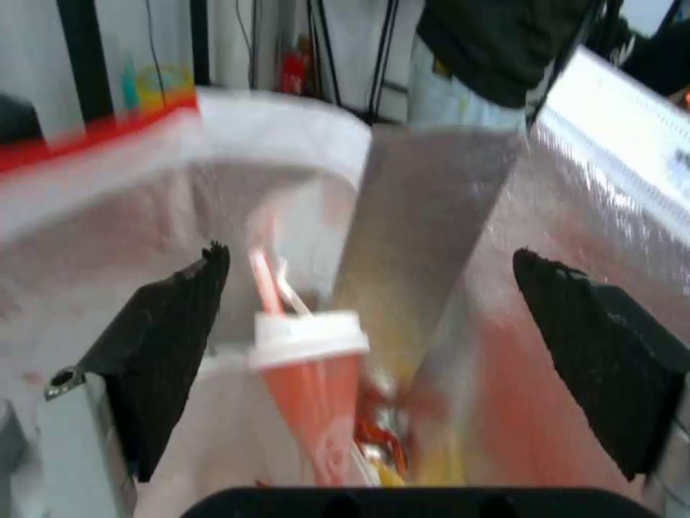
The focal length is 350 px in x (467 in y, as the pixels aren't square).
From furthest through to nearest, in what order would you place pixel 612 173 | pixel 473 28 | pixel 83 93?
pixel 473 28
pixel 83 93
pixel 612 173

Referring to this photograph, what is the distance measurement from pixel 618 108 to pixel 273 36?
1856 mm

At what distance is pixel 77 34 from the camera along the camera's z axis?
1.922 ft

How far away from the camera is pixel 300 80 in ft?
7.378

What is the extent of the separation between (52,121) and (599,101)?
857mm

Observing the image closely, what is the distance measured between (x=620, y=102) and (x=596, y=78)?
15 millimetres

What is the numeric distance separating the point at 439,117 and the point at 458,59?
0.345 feet

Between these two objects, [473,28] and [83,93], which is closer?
[83,93]

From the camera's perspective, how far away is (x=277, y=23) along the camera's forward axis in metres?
1.809

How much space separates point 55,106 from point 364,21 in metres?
2.254

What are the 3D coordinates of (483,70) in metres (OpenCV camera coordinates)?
(0.302, -0.316, 0.760)

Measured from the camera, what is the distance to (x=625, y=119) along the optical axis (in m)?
0.174

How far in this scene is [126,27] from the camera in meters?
0.771

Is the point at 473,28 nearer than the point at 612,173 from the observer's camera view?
No

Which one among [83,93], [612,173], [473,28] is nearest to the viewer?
[612,173]

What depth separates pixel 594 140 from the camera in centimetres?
18.3

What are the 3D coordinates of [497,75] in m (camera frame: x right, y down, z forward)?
(0.332, -0.306, 0.756)

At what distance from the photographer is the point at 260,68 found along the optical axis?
1.703m

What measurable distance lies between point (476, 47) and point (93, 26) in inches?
28.87

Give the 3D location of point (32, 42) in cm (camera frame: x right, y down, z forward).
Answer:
(-53.7, -28.4, 59.3)

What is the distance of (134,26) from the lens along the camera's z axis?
0.771 meters

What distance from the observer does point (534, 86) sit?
76.2 centimetres
